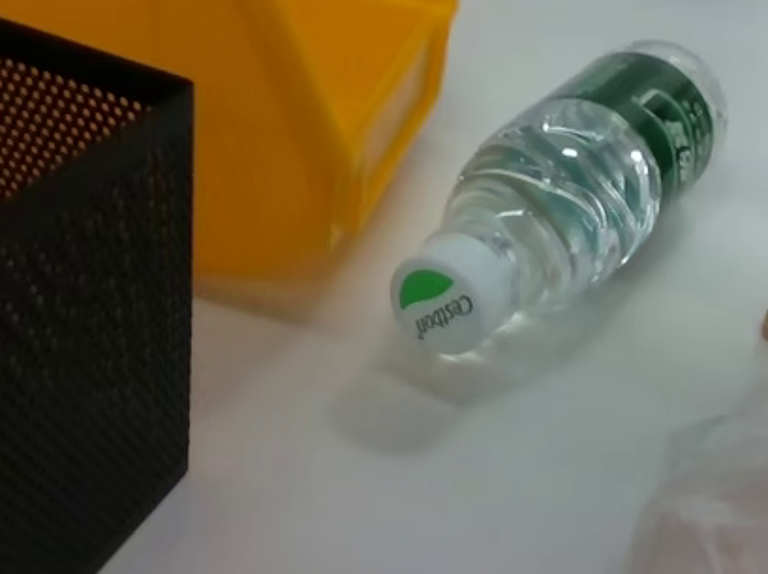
For the pen holder @ column 21, row 158, the stationary target, which direction must the bottle be moved horizontally in the image?
left
Is the bottle narrow enough to fit between fingers that open to 8 centimeters?
yes
